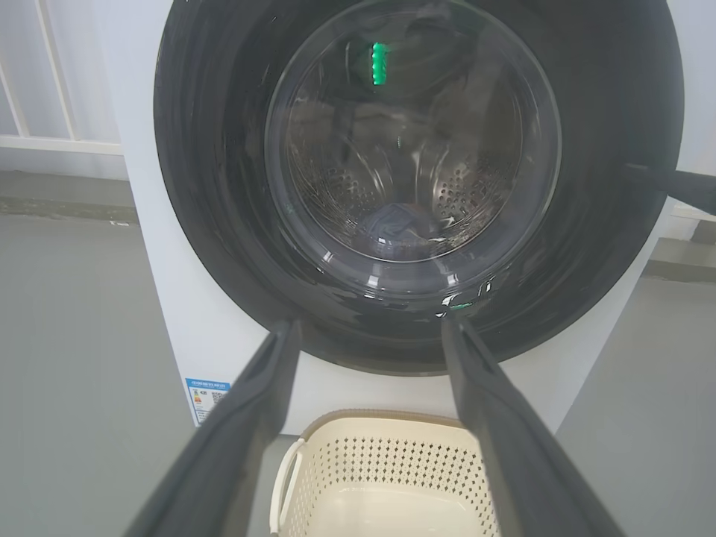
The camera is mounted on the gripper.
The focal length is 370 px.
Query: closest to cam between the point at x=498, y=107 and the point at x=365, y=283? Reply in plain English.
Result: The point at x=498, y=107 is closer.
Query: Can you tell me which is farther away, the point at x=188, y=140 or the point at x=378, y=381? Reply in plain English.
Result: My answer is the point at x=378, y=381.
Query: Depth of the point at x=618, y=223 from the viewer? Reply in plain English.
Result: Roughly 0.322 meters from the viewpoint.
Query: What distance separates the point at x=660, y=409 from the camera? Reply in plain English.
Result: The depth is 0.661 meters.
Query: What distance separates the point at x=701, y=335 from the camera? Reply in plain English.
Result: It's 0.857 meters away.
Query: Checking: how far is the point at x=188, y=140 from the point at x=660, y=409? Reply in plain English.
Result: I'd say 0.905 meters.
